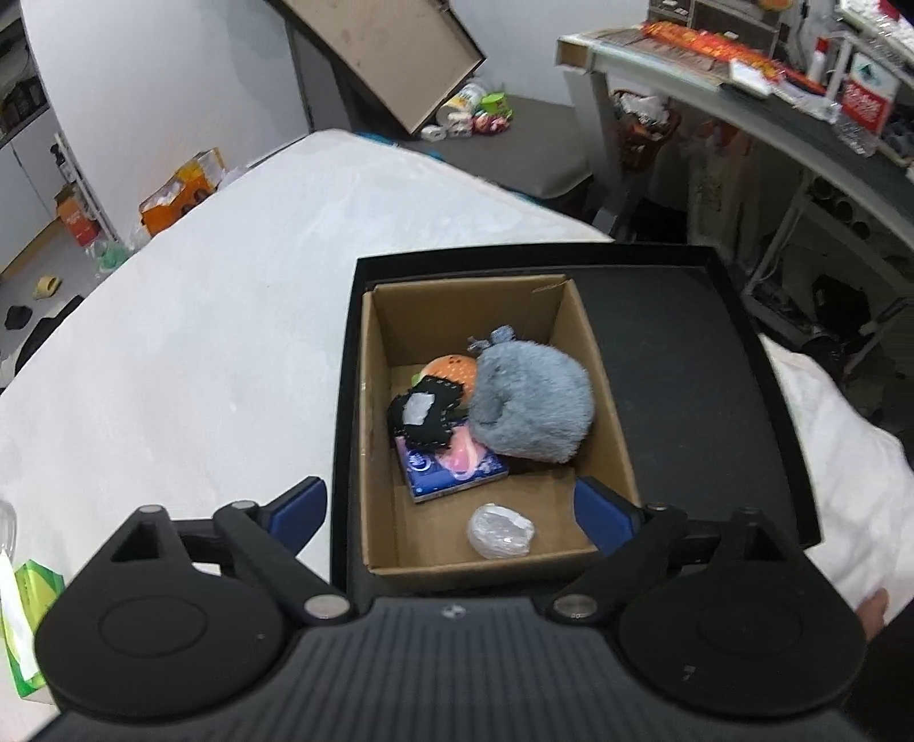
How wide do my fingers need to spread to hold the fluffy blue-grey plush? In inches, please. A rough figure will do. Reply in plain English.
Looks like 3 inches.
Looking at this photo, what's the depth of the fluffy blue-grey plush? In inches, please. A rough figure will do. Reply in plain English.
10 inches.
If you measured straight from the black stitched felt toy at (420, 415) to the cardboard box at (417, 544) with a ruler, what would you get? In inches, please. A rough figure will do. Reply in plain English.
My estimate is 4 inches.
